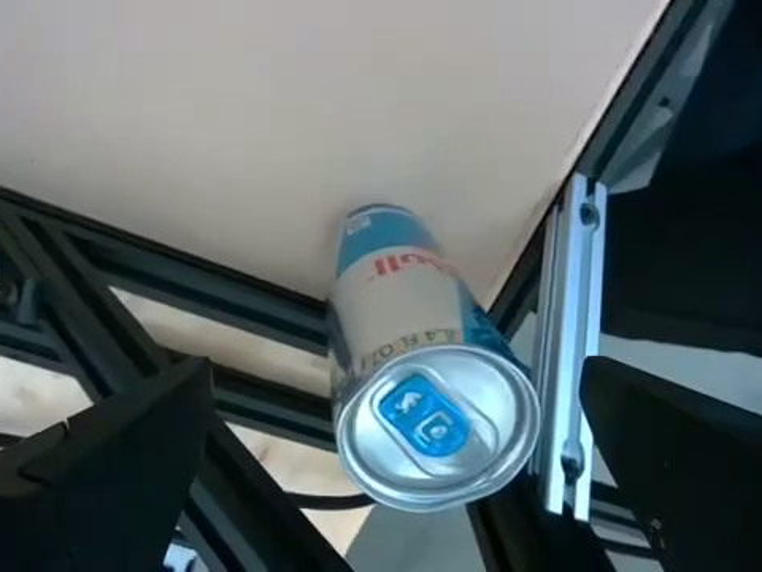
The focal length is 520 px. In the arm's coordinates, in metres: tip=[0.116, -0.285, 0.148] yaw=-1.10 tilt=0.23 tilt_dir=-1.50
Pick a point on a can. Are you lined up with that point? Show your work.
Can: pixel (418, 374)
Going straight down, the gripper lands at: (306, 201)
Offset right in the image ≈ 0.016 m
Offset up in the image ≈ -0.020 m
Image right, in the arm's axes = (cos(yaw), sin(yaw)) = (cos(-1.10), sin(-1.10)) = (0.454, -0.891)
Image up, in the arm's axes = (-sin(yaw), cos(yaw)) = (0.891, 0.454)
Move = offset right × image right + offset up × image up = 0.016 × (0.454, -0.891) + (-0.020) × (0.891, 0.454) = (-0.011, -0.023) m
Target = tip + move = (0.116, -0.285) + (-0.011, -0.023) = (0.105, -0.308) m
Distance to move = √((-0.011)² + (-0.023)²) = 0.025 m
Lined up (within 0.02 m)? 0.025 ≥ 0.02, so no
